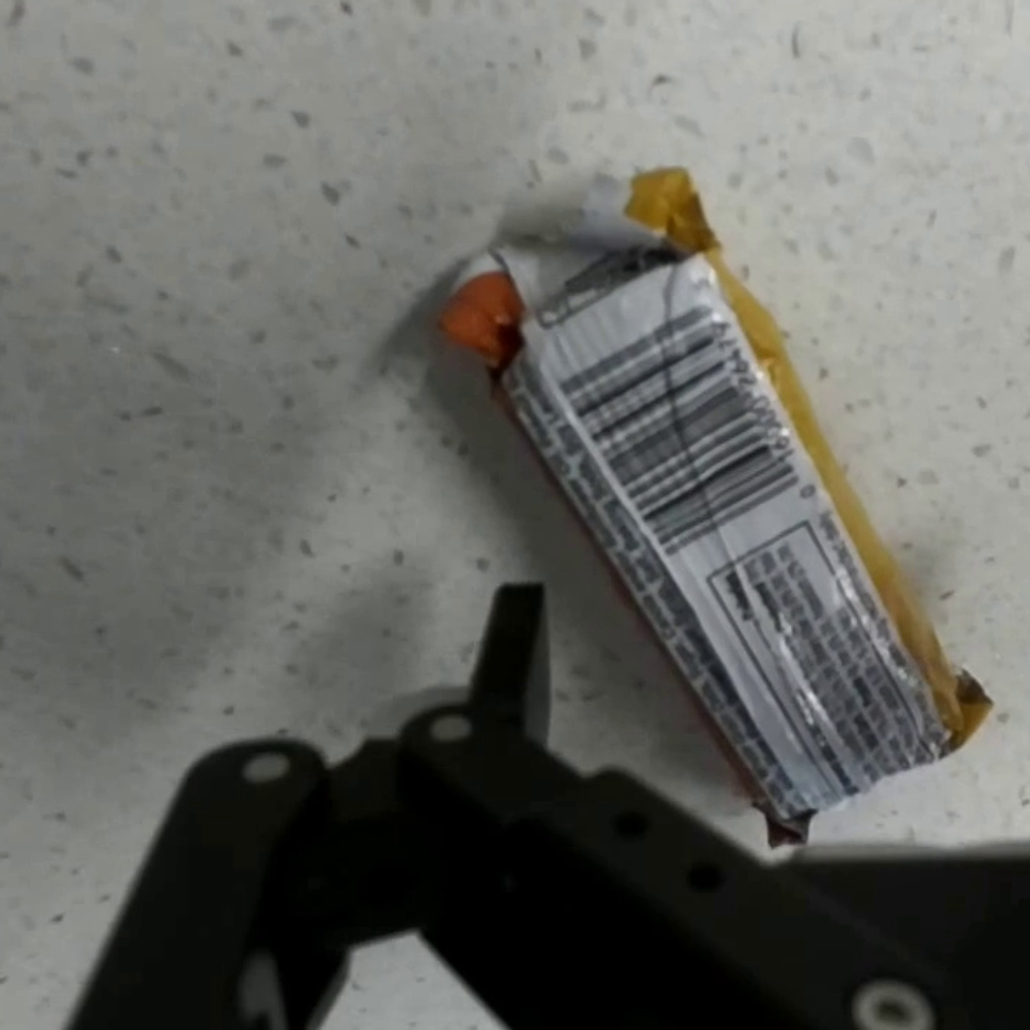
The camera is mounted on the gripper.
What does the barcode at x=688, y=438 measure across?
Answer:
Approximately 0.025 meters.
